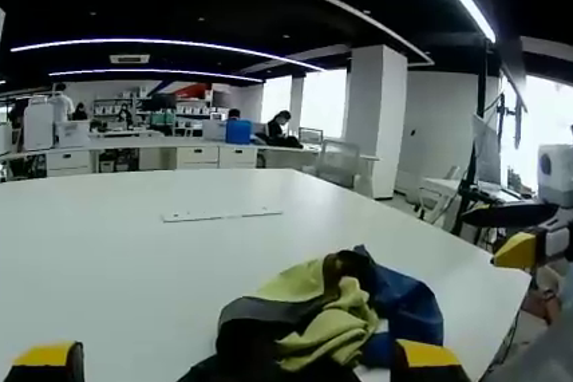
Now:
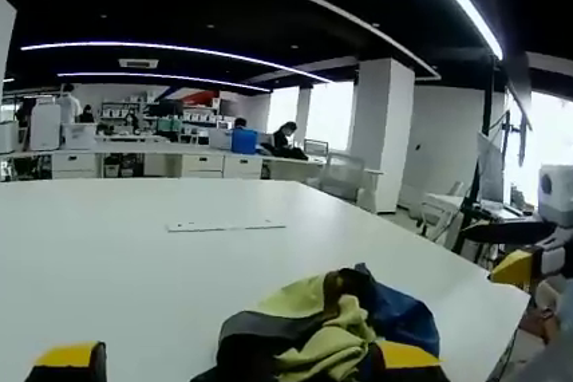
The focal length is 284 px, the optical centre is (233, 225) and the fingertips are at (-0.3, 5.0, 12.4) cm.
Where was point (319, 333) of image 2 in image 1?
[320, 316]
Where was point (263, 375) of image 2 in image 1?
[264, 361]
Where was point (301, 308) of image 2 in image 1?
[301, 292]
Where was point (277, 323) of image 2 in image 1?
[277, 308]
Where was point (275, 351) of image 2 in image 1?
[276, 336]
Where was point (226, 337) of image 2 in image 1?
[225, 323]
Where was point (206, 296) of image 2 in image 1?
[204, 285]
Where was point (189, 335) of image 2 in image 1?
[186, 326]
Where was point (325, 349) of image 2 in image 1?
[327, 332]
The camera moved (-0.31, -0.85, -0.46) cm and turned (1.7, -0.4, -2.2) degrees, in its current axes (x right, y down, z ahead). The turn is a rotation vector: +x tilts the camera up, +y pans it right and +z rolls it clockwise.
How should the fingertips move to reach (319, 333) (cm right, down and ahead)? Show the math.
Match in image 1: (320, 316)
Lens distortion: too large to triangulate
Depth ~ 27.2 cm
Right of the camera ~ 8.9 cm
Down from the camera ~ 11.2 cm
Offset = (right, down, depth) - fingertips = (8.9, 11.2, 27.2) - (-0.3, 5.0, 12.4) = (9.2, 6.2, 14.8) cm
Between the fingers? no
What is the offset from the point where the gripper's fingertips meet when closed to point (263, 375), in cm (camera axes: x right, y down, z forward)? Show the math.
Match in image 1: (264, 361)
Lens distortion: too large to triangulate
Depth ~ 22.1 cm
Right of the camera ~ 2.5 cm
Down from the camera ~ 13.0 cm
Offset = (right, down, depth) - fingertips = (2.5, 13.0, 22.1) - (-0.3, 5.0, 12.4) = (2.8, 8.0, 9.7) cm
Between the fingers? no
